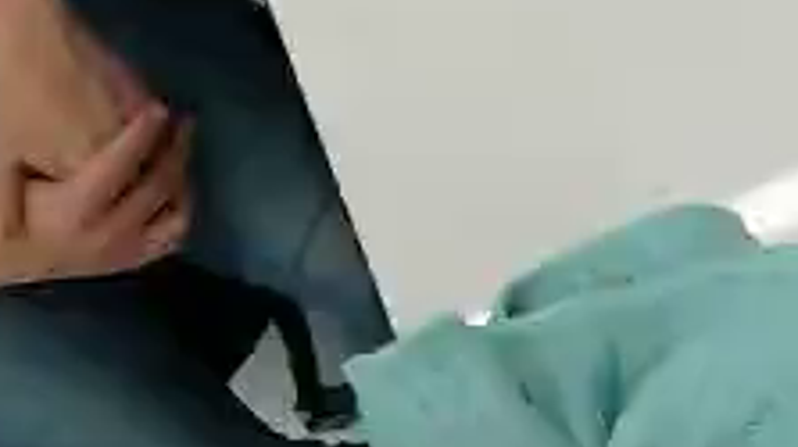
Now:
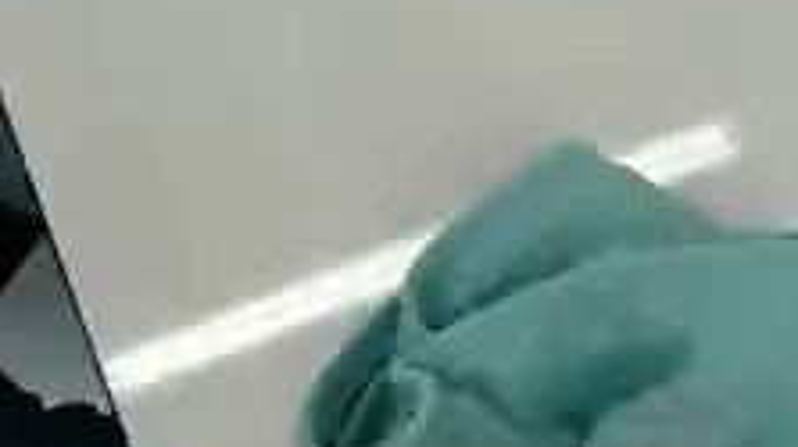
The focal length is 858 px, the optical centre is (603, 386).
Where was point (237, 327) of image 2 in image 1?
hidden
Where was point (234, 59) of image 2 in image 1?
[506, 204]
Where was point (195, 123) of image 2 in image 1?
[482, 244]
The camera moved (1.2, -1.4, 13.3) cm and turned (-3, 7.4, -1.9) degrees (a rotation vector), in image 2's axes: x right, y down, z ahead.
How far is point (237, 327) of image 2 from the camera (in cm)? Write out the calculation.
Same point in image 1: hidden, so can't triangulate
Depth ≈ 23.3 cm
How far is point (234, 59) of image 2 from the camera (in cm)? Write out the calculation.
Same point in image 1: (506, 204)
Lens distortion: small
With the camera's turn undone = (506, 204) rotated by (3, -7.4, 1.9) degrees = (397, 146)
Parallax in x = 397 - 234 = 163 px
Pixels from centre = 397 - 603 = -206 px
Depth = (focal length × move right - pixels from centre × move ahead) / parallax = (858 × 1.2 - (-206) × 13.3) / 163 = (1029.6 - (-2739.8)) / 163 = 3769.4 / 163 = 23.1 cm
